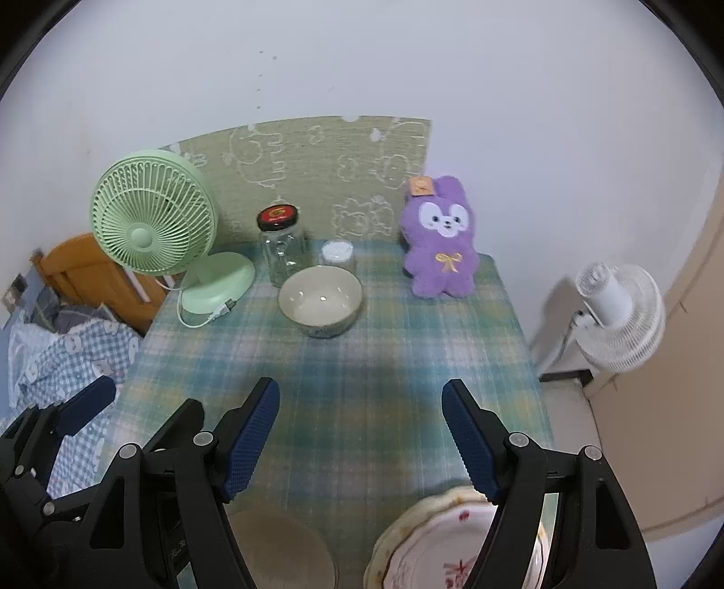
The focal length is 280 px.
Which one's further back, the spot at (x=458, y=89) or the spot at (x=159, y=234)? Answer: the spot at (x=458, y=89)
Compute the depth of the spot at (x=207, y=268) in camera coordinates. Answer: ~0.481 metres
Which is nearer to the camera, would you say: the spot at (x=371, y=210) or the spot at (x=370, y=365)? Answer: the spot at (x=370, y=365)
0.5 metres — is the spot at (x=341, y=389) closer than that to the camera? True or false? Answer: true
Length of the straight line joining the spot at (x=371, y=210) and the spot at (x=159, y=234)? Answer: ~0.393 metres
How far into the scene is the spot at (x=561, y=230), counting from the camera? Answer: ~0.525 metres
